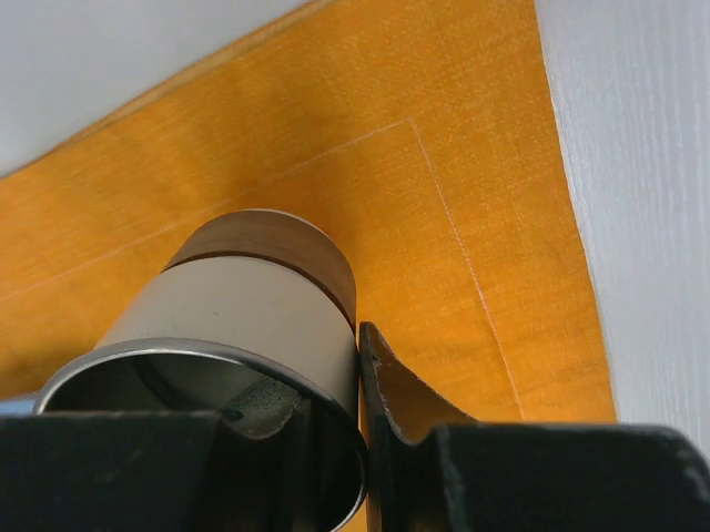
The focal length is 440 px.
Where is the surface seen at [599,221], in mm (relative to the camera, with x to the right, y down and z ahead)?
(98, -20, 173)

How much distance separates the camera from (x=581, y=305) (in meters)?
0.191

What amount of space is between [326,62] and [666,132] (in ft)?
0.410

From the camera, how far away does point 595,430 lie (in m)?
0.034

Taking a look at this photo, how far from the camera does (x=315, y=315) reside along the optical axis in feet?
0.366

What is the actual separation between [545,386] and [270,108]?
0.591 ft

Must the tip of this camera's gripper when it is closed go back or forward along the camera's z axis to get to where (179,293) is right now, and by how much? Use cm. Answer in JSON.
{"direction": "back", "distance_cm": 4.7}

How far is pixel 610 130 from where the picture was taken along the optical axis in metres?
0.156

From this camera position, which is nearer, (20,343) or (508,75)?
(508,75)

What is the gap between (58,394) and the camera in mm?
95

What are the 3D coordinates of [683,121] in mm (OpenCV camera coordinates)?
(118, -53, 154)

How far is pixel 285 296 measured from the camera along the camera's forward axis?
0.358ft

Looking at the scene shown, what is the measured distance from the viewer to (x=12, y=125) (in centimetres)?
16.9

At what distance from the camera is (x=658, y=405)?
0.713 feet

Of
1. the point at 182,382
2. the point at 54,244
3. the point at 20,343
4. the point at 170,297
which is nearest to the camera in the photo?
the point at 170,297

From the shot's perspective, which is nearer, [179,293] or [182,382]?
[179,293]

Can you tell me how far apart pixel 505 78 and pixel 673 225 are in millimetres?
93

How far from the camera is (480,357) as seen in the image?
207 millimetres

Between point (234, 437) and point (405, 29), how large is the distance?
5.82 inches

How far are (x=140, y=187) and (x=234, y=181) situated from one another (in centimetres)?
4.0

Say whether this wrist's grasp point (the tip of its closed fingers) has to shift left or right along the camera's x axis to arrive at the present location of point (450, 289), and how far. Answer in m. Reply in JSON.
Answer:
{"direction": "right", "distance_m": 0.046}

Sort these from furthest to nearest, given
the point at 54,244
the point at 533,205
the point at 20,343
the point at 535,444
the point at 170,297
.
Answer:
the point at 20,343, the point at 54,244, the point at 533,205, the point at 170,297, the point at 535,444

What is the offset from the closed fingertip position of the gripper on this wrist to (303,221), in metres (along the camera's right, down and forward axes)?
(-0.014, -0.037, 0.003)

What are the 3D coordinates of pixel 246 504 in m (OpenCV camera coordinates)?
(-0.008, 0.016, 0.030)

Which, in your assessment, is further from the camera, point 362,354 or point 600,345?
point 600,345

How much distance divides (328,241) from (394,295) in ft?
0.169

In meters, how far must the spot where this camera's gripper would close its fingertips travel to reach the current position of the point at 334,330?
0.035
